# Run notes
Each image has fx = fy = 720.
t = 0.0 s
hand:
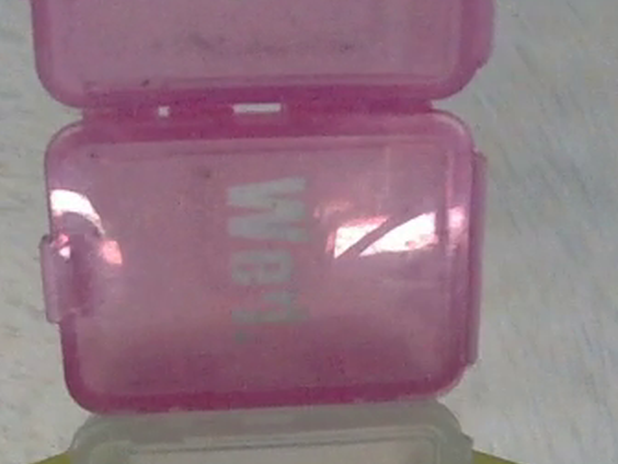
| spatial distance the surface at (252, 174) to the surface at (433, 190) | 20 mm. |
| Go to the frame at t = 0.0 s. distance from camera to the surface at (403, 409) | 79 mm. |
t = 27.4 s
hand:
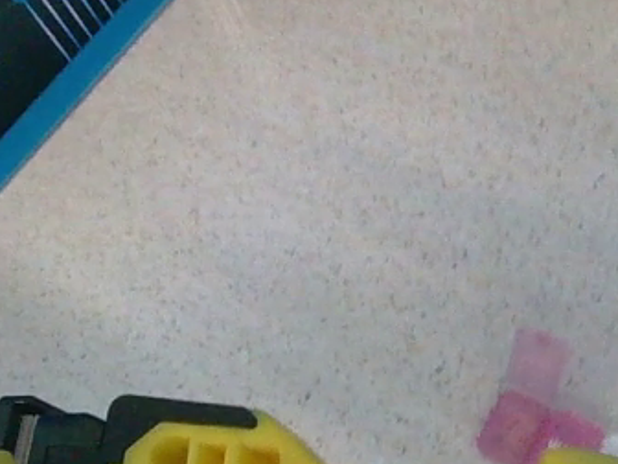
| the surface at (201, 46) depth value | 707 mm. |
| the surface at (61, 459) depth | 185 mm. |
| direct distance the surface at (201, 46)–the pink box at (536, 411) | 475 mm. |
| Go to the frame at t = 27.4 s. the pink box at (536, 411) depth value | 401 mm. |
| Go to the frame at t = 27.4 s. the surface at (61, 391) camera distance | 531 mm. |
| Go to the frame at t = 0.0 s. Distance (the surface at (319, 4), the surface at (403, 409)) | 44 mm. |
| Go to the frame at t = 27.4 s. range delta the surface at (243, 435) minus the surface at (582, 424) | -202 mm. |
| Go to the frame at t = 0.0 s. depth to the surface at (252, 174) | 80 mm. |
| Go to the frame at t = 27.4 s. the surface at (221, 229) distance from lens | 569 mm. |
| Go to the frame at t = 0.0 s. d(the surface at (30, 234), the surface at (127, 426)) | 207 mm. |
